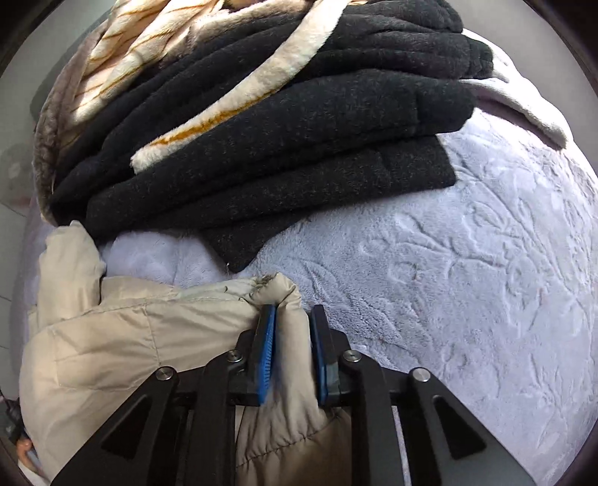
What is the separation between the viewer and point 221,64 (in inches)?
3.17

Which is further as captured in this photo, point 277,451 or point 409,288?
point 409,288

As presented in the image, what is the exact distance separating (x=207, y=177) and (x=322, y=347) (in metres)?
0.091

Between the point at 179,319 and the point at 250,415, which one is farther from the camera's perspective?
the point at 179,319

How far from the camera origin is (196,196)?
0.109 meters

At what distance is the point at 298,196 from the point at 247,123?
1.60 inches

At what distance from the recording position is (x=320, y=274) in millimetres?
112

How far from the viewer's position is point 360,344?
0.103m

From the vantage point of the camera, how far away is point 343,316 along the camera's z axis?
107mm

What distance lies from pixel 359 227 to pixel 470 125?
0.373ft

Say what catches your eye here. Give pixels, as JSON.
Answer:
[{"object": "beige puffer jacket", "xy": [130, 336]}]

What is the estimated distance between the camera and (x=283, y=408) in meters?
0.071

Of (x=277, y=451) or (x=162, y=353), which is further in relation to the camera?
(x=162, y=353)

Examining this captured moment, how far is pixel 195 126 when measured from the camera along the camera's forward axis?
94 millimetres

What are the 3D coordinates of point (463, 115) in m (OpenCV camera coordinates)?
(0.088, -0.073, 0.078)

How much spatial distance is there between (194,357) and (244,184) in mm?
91

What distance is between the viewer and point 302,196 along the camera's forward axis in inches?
4.07

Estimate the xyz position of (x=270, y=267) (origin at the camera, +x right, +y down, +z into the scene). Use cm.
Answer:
(-1.2, 0.6, 11.9)
